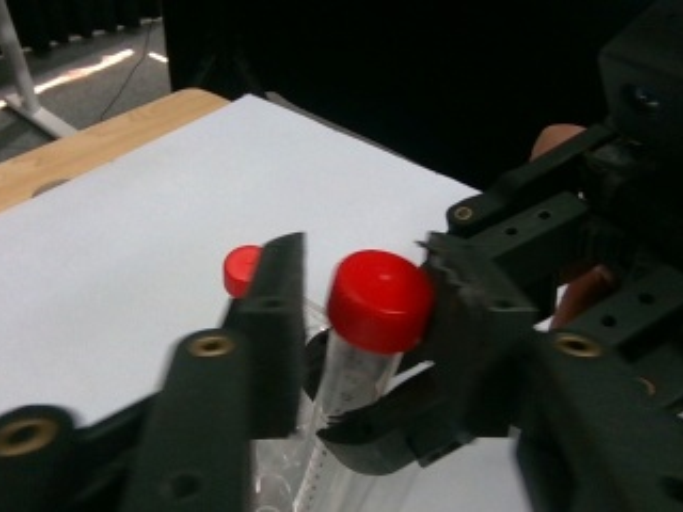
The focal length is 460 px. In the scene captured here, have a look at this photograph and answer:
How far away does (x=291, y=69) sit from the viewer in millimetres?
1344

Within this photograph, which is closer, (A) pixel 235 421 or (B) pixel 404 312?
(A) pixel 235 421

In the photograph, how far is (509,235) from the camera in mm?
136

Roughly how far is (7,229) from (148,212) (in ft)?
0.34

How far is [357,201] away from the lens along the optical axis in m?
0.43

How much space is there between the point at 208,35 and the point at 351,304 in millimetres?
1496

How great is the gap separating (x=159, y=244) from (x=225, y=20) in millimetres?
1232

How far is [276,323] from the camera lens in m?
0.07

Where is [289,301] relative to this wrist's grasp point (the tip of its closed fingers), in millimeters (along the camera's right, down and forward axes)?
(-14, 0, -35)

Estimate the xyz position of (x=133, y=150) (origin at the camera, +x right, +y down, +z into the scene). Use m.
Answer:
(-0.203, -0.103, 0.443)

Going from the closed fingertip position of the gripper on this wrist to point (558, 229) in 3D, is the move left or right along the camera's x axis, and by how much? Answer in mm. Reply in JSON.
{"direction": "right", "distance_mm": 56}

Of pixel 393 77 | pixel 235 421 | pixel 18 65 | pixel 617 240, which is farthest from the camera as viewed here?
pixel 18 65

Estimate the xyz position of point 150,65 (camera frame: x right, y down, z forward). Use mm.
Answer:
(-829, -829, 1969)

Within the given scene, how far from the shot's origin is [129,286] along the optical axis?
323mm

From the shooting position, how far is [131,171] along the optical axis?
41.9 cm

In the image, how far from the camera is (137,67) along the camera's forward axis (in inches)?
76.45

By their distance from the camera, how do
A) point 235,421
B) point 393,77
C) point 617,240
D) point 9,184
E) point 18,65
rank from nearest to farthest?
point 235,421, point 617,240, point 9,184, point 393,77, point 18,65

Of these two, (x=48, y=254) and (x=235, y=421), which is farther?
(x=48, y=254)

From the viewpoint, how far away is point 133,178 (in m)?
0.41

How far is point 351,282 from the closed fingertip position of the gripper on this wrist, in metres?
0.02

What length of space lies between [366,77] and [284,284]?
115.9cm

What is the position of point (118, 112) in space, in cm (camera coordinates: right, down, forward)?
(-82.0, -53.0, 166.4)

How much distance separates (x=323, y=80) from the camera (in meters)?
1.26

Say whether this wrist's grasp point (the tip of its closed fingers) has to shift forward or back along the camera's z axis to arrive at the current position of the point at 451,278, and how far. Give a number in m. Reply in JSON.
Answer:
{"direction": "back", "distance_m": 0.029}

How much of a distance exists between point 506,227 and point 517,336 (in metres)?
0.07

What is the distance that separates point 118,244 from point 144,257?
2.6 cm

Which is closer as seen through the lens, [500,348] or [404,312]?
[500,348]
